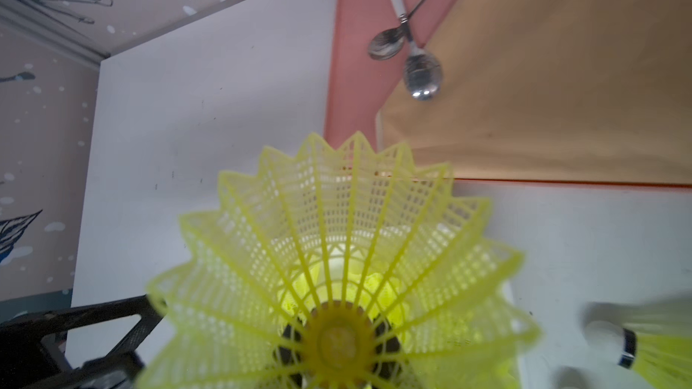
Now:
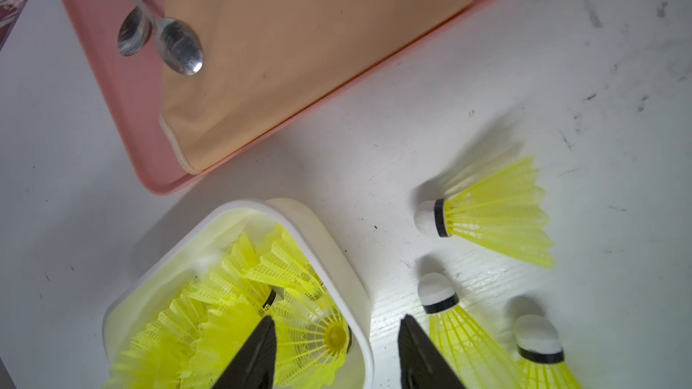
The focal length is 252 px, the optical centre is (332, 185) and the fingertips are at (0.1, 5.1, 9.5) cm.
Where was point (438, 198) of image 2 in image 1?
[622, 326]
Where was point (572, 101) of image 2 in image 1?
out of view
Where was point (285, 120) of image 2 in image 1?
[488, 179]
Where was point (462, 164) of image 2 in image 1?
[655, 309]
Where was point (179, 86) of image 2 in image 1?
[405, 102]
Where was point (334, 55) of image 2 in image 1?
[565, 155]
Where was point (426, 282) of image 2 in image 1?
out of view
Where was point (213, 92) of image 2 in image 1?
[434, 122]
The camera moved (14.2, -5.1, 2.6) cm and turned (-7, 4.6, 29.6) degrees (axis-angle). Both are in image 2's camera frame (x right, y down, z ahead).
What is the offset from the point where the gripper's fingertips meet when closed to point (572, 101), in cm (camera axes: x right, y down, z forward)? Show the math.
Match in image 1: out of view, so can't triangulate
Depth by eye ~ 16.7 cm
Right of the camera ~ 15.9 cm
Down from the camera ~ -5.2 cm
Offset = (right, down, depth) - fingertips = (15.9, -5.2, 16.7) - (0.1, 5.1, 9.5) = (15.8, -10.3, 7.2) cm
Between the fingers? no
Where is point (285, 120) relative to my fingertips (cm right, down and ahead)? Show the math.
Match in image 1: (488, 179)
Lens distortion: small
Corrected for the turn = (488, 179) rotated by (7, -4.6, -29.6) degrees = (436, 80)
Shift in x = 436 - 285 = 151 px
Pixels from centre = 436 - 332 = 104 px
Depth = (focal length * move right - pixels from centre * move ahead) / shift = (252 * 14.2 - 104 * 2.6) / 151 = (3578.4 - 270.4) / 151 = 3308 / 151 = 21.9 cm
Right of the camera ~ -4.1 cm
Down from the camera ~ -5.3 cm
Offset = (right, down, depth) - fingertips = (-4.1, -5.3, 21.9) - (0.1, 5.1, 9.5) = (-4.2, -10.4, 12.4) cm
Between the fingers? no
